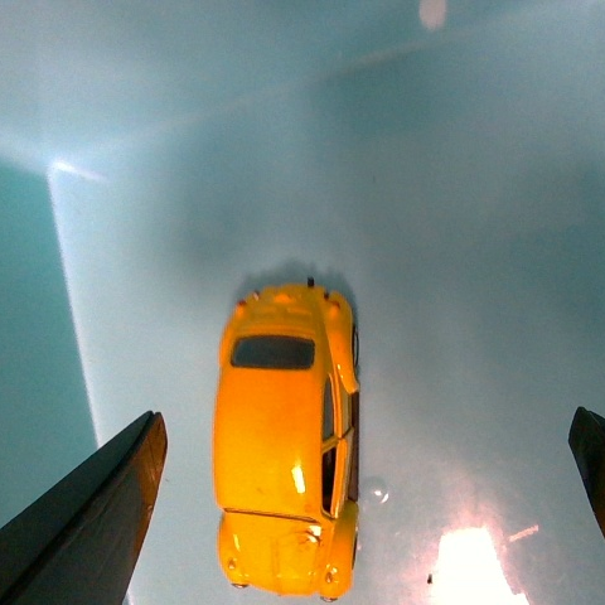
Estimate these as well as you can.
Ignoring sideways offset, the yellow beetle toy at (285, 454) is ahead of the fingertips along the gripper's pointing direction by 1.0 inches.
Lining the jaws up with the yellow beetle toy at (285, 454) requires a translation of 0.7 inches left and 1.5 inches down.
